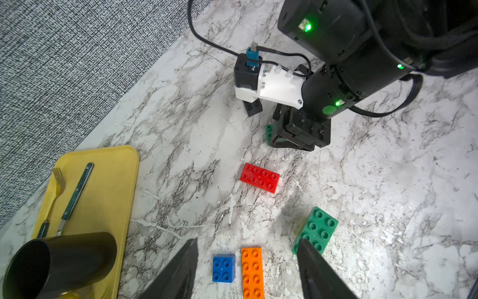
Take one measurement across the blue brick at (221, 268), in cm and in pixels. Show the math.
Actual size ≈ 3.4 cm
Edge pixels: (212, 268), (235, 268)
Size in pixels = 235 − 212 = 23 px
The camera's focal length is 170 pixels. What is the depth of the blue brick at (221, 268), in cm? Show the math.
Depth = focal length × actual size / size in pixels = 170 × 3.4 / 23 = 25.1 cm
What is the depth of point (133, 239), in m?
0.301
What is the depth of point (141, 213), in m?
0.311
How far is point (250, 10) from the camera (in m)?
0.412
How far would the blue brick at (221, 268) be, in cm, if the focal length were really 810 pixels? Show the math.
Depth = focal length × actual size / size in pixels = 810 × 3.4 / 23 = 119.7 cm
